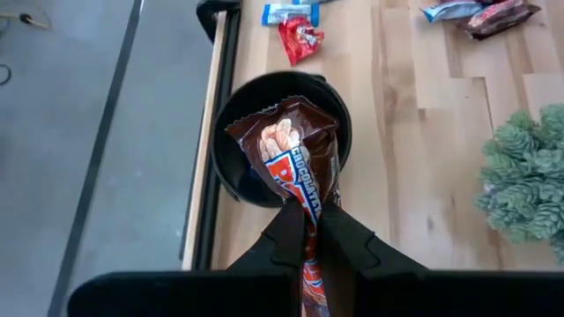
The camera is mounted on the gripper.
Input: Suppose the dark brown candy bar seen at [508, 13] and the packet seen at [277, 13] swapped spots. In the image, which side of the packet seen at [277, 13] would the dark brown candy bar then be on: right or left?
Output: left
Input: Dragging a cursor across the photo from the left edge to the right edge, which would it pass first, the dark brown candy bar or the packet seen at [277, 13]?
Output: the packet
